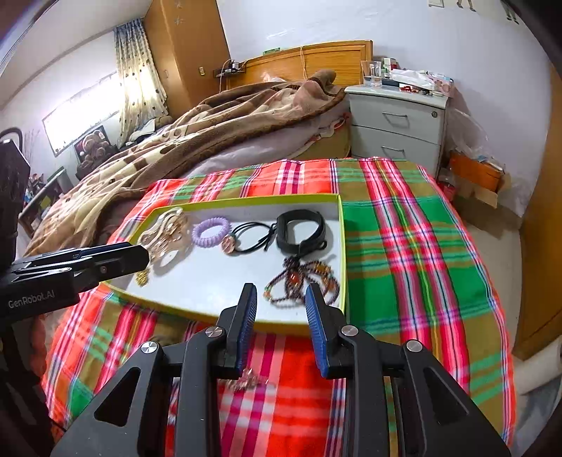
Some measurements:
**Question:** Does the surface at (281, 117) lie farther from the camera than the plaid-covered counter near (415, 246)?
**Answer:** Yes

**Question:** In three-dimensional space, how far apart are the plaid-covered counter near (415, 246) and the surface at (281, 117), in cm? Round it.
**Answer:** 63 cm

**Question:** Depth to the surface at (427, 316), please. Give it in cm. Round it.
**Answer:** 15 cm

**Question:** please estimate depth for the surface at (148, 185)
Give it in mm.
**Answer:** 521 mm

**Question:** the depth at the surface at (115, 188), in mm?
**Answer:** 611 mm

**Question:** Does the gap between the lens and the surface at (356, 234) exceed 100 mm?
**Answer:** Yes

